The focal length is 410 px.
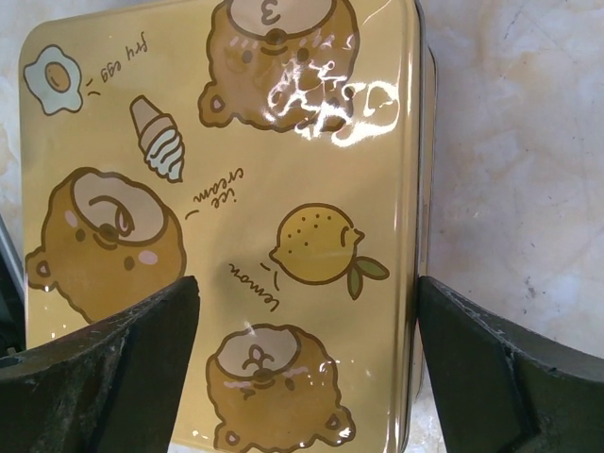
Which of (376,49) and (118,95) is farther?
(118,95)

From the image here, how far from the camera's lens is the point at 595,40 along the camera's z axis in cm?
15.3

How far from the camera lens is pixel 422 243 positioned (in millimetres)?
149

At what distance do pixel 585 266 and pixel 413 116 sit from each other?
3.94 inches

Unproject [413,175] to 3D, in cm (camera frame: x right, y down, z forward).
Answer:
(3.6, -1.7, 13.0)

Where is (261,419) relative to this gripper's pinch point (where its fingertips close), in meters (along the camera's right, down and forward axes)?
(-0.017, 0.053, 0.008)

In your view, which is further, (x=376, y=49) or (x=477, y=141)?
(x=477, y=141)

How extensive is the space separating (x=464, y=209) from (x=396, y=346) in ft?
0.252

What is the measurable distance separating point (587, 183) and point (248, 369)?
15.3cm

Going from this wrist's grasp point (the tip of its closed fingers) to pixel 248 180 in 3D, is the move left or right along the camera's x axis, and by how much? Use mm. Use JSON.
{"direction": "left", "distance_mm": 21}

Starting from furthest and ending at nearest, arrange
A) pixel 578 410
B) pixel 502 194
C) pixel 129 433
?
pixel 502 194 > pixel 129 433 > pixel 578 410

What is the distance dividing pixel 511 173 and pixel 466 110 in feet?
0.108

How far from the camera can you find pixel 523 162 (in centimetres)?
16.7

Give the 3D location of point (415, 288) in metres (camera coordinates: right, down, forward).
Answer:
(0.040, 0.021, 0.140)

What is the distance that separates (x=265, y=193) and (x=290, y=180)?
0.011 meters

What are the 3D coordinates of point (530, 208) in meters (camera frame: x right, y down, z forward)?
(0.096, -0.008, 0.167)

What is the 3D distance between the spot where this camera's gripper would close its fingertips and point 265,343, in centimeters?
2.8

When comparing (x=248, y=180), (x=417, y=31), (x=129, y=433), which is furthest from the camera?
(x=248, y=180)

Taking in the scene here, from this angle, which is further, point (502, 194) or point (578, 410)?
point (502, 194)

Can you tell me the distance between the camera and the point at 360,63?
13.1cm

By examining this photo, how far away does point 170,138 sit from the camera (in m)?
0.161

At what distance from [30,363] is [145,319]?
31 millimetres

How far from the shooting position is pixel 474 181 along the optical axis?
17.6 cm

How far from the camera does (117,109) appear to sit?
0.170 meters

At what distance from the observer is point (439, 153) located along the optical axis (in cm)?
18.1

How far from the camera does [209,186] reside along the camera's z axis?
0.156 m

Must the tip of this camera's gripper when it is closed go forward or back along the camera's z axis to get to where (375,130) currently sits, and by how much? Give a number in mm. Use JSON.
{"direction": "back", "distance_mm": 18}
